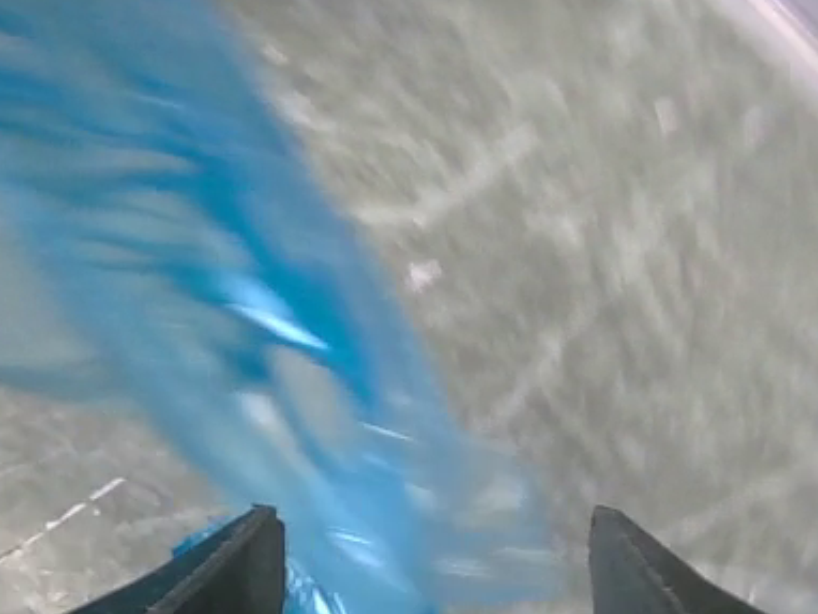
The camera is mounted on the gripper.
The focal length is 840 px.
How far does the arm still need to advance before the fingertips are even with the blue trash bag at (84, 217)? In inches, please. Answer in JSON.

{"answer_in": 3.1}

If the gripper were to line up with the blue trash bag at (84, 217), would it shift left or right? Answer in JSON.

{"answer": "left"}

